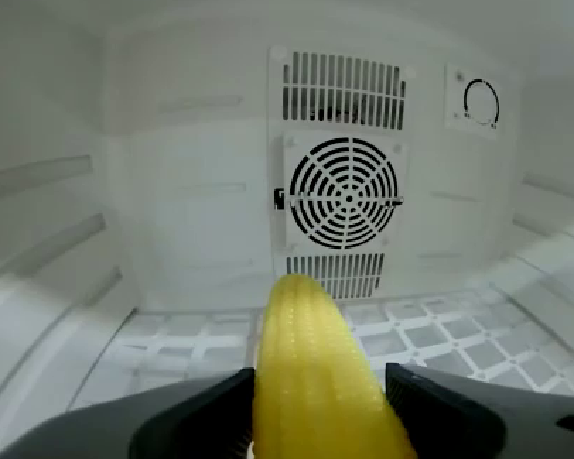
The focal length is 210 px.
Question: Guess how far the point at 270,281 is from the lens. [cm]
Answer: approximately 16.9 centimetres

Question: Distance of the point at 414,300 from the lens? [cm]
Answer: approximately 17.1 centimetres

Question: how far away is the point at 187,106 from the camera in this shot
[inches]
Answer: approximately 5.1 inches

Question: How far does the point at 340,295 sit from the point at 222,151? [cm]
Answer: approximately 14.6 centimetres

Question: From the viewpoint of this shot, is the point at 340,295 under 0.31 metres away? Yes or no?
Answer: yes

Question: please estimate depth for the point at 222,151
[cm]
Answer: approximately 13.9 centimetres

